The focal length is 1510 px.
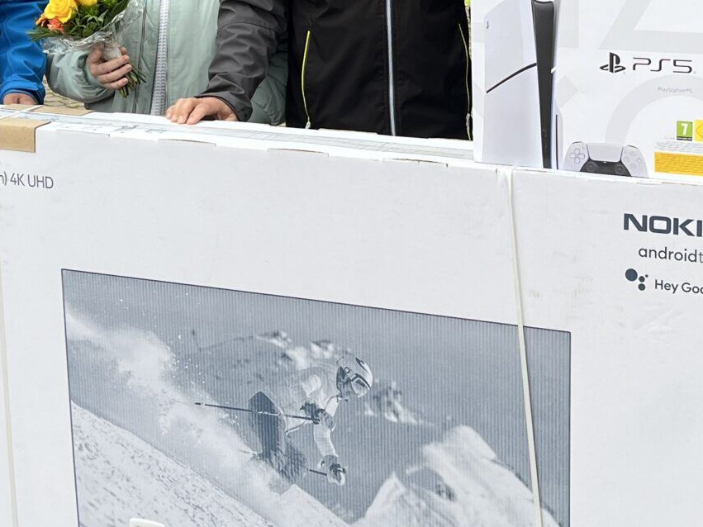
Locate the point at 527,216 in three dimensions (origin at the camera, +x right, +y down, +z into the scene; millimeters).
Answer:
(334, -90, 2852)

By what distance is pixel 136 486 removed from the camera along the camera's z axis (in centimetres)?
350

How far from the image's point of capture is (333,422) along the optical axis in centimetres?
322

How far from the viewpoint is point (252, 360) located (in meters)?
3.26

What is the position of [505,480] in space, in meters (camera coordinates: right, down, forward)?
(0.31, 0.43, 3.06)

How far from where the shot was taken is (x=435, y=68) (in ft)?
12.1

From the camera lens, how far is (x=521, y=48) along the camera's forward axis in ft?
9.25

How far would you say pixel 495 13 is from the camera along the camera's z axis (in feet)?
9.27

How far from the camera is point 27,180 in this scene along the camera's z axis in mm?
3431

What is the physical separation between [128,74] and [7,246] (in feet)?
1.84

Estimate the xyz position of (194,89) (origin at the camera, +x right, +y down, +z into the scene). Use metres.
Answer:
(-0.40, -0.45, 3.92)

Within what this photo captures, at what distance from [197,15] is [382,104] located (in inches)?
21.7

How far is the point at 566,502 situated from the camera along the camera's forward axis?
119 inches

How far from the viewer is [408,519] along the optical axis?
10.5ft
